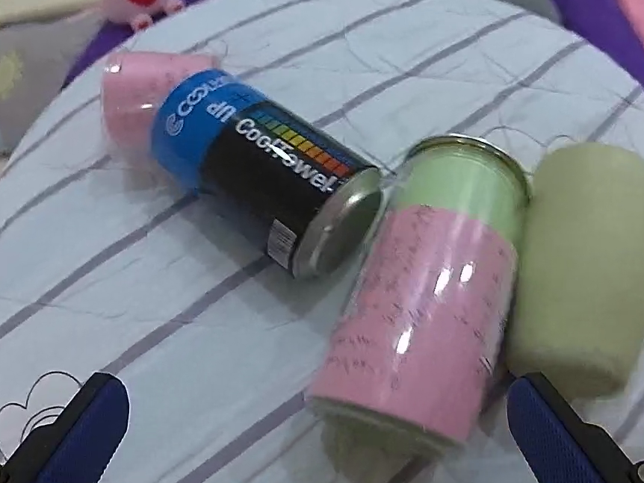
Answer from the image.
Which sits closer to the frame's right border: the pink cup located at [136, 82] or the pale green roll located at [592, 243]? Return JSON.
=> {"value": "the pale green roll"}
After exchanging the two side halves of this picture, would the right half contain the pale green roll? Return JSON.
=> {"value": "no"}
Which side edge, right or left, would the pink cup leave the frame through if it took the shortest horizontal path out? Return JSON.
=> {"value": "left"}
